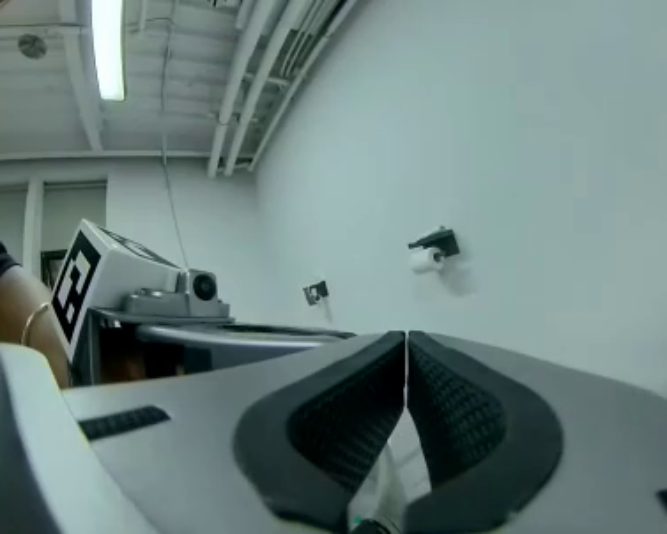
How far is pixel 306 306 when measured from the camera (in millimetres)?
2246

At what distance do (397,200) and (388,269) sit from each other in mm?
349

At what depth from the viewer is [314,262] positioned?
6.493 ft

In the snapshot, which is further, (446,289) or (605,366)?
(446,289)

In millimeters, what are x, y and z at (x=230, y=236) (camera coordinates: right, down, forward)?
(-1046, -283, 2753)

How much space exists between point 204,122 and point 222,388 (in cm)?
297.2

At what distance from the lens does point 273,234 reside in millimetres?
2646

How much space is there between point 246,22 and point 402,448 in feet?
7.48

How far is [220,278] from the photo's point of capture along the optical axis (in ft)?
8.64

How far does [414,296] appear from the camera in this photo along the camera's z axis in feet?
3.90

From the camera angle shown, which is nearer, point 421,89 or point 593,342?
point 593,342

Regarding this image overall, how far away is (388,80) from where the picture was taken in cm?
102.4

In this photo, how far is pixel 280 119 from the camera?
215.3cm

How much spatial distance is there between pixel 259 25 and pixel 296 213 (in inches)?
52.28

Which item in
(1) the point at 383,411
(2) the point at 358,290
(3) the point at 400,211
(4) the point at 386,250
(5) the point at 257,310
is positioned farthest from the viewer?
(5) the point at 257,310

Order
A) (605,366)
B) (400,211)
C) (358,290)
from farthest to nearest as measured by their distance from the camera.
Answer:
(358,290), (400,211), (605,366)

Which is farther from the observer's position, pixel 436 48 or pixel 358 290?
pixel 358 290

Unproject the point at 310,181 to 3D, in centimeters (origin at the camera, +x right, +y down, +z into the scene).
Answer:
(-17.6, -58.7, 182.9)

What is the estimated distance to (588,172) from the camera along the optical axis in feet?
1.56

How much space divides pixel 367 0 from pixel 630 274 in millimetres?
1751

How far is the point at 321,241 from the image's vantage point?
1835mm

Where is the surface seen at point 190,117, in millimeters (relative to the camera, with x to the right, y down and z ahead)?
(-1436, -1310, 2247)

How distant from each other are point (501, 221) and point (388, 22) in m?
1.11
